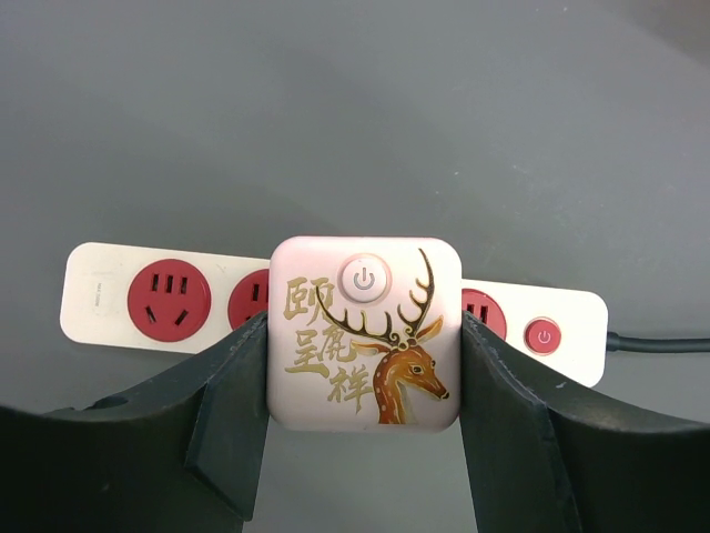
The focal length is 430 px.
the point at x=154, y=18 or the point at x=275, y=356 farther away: the point at x=154, y=18
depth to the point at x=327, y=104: 8.8 in
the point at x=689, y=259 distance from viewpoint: 9.1 in
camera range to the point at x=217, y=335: 7.7 in
